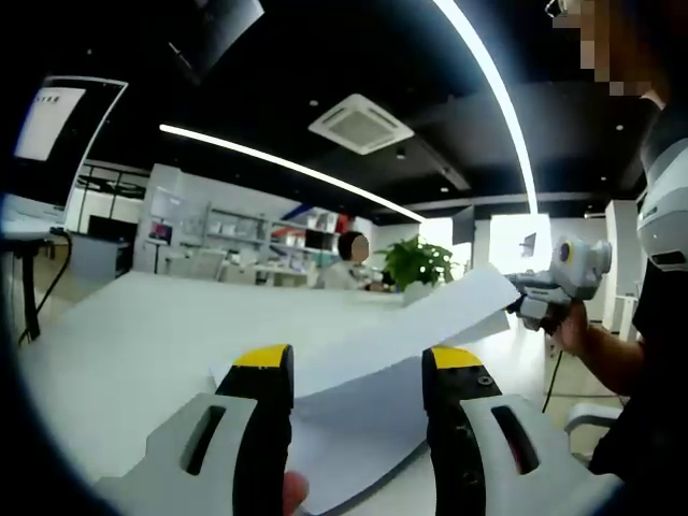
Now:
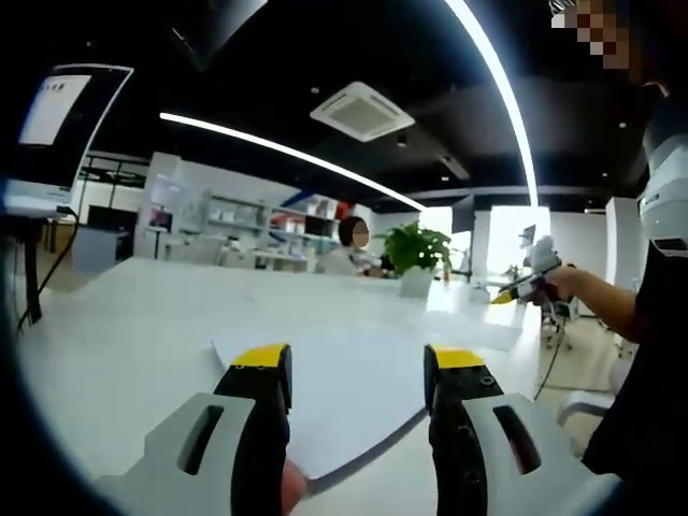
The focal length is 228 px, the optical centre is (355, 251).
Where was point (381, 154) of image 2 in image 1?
[380, 166]
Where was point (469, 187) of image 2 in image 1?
[468, 197]
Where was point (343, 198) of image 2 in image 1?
[343, 211]
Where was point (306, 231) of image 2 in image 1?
[307, 245]
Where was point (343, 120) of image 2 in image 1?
[342, 133]
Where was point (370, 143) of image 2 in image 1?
[369, 156]
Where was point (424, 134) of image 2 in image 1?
[422, 146]
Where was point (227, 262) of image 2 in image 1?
[227, 277]
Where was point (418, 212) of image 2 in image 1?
[418, 223]
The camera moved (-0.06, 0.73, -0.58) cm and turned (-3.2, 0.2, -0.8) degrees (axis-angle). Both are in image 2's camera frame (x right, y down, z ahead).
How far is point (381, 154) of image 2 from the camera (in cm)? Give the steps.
Match in image 1: (380, 166)
Lens distortion: too large to triangulate
Estimated depth ≈ 390.7 cm
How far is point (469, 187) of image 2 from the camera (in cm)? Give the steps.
Match in image 1: (468, 197)
Lens distortion: too large to triangulate
Estimated depth ≈ 487.5 cm
